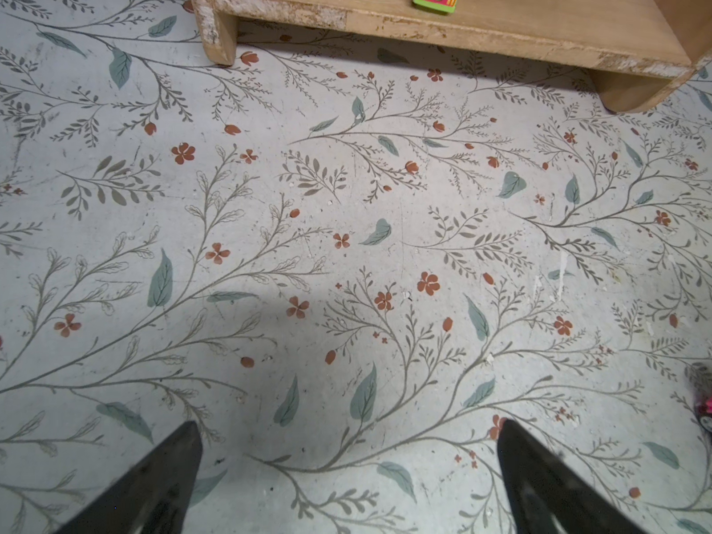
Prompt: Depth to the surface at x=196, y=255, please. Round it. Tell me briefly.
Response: Roughly 8 inches from the viewpoint.

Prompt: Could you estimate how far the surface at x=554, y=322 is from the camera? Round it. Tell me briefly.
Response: That's 9 inches.

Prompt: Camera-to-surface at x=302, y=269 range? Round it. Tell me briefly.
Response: It's about 8 inches away.

